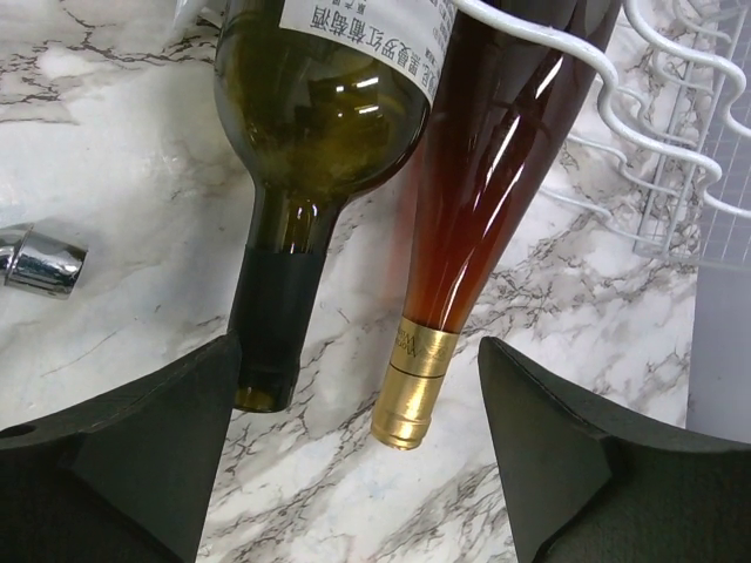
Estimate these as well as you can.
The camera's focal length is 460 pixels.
The green wine bottle within 4.1 cm of the fingers' ends? Return JSON. -> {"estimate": false}
